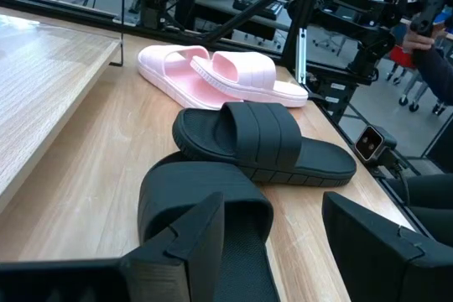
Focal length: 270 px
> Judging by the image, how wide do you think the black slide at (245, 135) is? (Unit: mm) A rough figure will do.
86mm
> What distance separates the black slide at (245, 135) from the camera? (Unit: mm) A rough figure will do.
258mm
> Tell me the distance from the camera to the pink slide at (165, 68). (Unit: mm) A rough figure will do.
433mm
